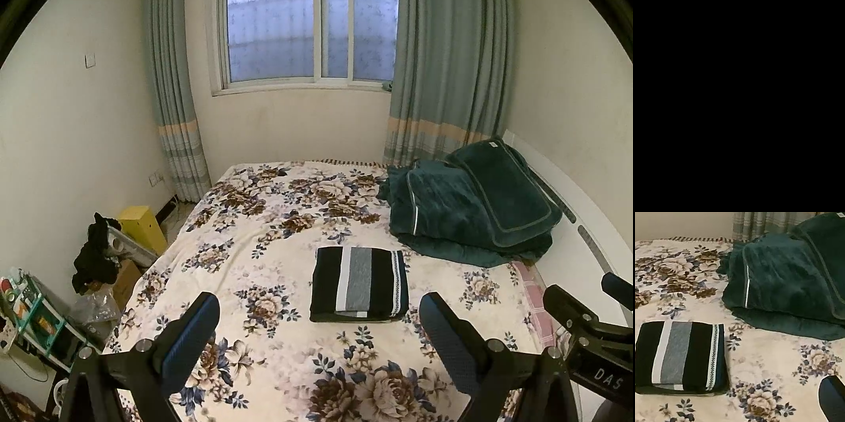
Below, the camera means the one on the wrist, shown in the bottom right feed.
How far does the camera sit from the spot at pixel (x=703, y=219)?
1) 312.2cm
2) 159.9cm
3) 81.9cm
2

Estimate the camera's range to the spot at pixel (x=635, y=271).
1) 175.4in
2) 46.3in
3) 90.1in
2

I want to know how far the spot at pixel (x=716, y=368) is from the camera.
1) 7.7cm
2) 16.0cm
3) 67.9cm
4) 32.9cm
3

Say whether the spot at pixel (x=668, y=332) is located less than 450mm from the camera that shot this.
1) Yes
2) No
2

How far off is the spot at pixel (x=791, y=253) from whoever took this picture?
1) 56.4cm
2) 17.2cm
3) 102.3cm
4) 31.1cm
3

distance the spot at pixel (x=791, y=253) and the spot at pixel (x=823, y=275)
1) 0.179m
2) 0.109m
1

